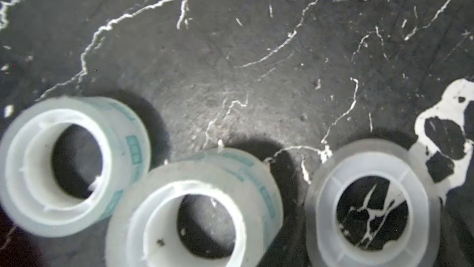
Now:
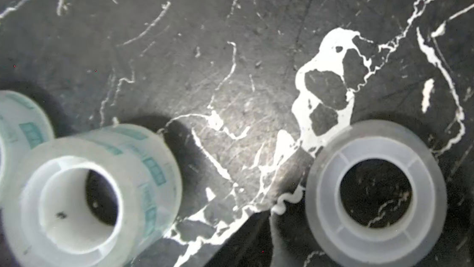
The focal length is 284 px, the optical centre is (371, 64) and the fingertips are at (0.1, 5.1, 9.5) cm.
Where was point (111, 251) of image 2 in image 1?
out of view
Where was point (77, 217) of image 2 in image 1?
[172, 245]
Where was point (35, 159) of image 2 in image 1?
[156, 179]
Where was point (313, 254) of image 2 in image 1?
out of view
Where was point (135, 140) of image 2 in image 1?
[247, 167]
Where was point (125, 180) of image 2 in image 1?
[252, 214]
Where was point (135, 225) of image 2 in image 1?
[254, 263]
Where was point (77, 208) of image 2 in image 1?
[172, 235]
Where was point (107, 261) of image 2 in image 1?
out of view
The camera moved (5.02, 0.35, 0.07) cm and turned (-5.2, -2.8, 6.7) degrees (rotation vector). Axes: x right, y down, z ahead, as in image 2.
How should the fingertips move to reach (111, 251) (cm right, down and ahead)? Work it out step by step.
Match in image 1: out of view, so can't triangulate
Estimated depth ≈ 8.9 cm
Right of the camera ≈ -8.2 cm
Down from the camera ≈ 5.5 cm
From the fingertips = (right, down, depth) - fingertips = (-8.2, 5.5, 8.9) - (0.1, 5.1, 9.5) = (-8.3, 0.4, -0.6) cm
If I closed now, would that point be between the fingertips? no
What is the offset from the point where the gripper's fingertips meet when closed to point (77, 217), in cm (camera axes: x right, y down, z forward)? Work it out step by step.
Match in image 1: (172, 245)
Lens distortion: small
Corrected for the turn = (172, 245) rotated by (5.2, 2.8, -6.7) degrees = (221, 225)
Disparity in x = 221 - 77 = 144 px
Pixels from centre = 221 - 371 = -150 px
Depth = (focal length · move right - pixels from centre · move ahead) / disparity = (284 · 5.02 - (-150) · 0.07) / 144 = (1425.68 - (-10.5)) / 144 = 1436.18 / 144 = 10.0 cm
Right of the camera ≈ -10.4 cm
Down from the camera ≈ 5.1 cm
From the fingertips = (right, down, depth) - fingertips = (-10.4, 5.1, 10.0) - (0.1, 5.1, 9.5) = (-10.5, 0.0, 0.5) cm
If I closed now, would that point be between the fingertips? no
